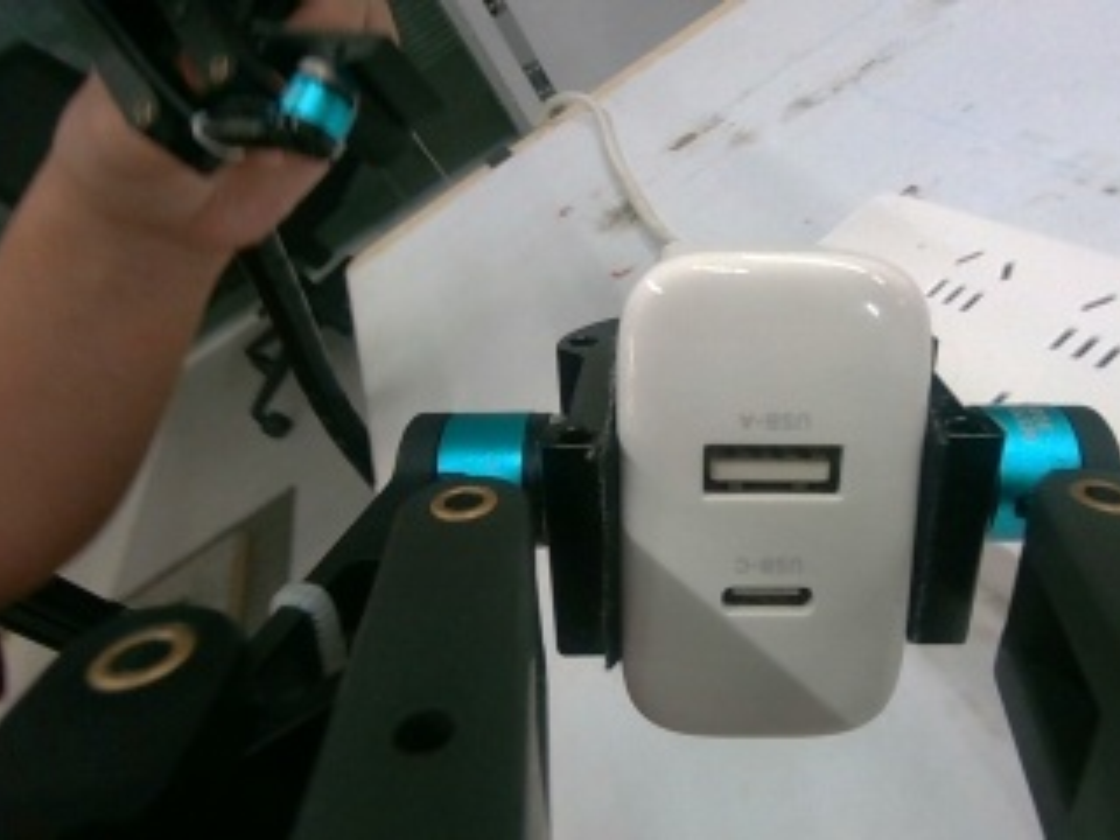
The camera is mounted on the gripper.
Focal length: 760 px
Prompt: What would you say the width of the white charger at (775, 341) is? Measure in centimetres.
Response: The span of the white charger at (775, 341) from edge to edge is 3.4 cm.

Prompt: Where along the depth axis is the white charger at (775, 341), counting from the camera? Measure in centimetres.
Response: In this image, the depth of the white charger at (775, 341) is roughly 8.5 cm.

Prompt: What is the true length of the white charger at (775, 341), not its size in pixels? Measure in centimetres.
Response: Lengthwise, the white charger at (775, 341) comes in at around 5.8 cm.

